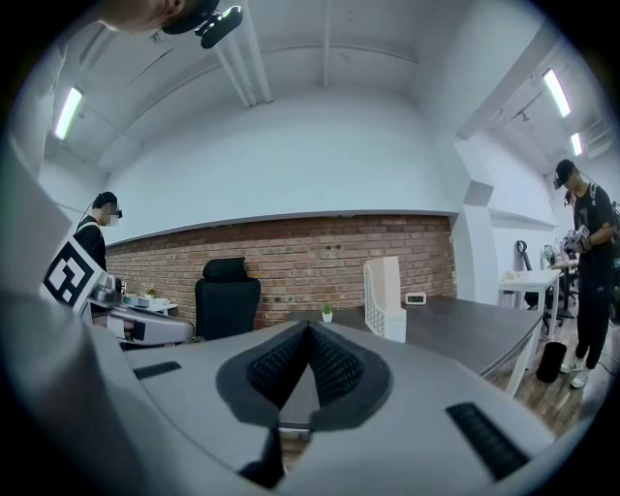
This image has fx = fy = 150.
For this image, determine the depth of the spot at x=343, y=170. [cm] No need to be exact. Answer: 97
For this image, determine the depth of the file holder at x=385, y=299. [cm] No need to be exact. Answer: 47
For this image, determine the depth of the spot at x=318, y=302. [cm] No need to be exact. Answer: 98
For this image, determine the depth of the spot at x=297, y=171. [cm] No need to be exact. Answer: 97
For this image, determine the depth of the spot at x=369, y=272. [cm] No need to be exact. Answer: 63
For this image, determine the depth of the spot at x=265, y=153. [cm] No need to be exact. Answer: 101
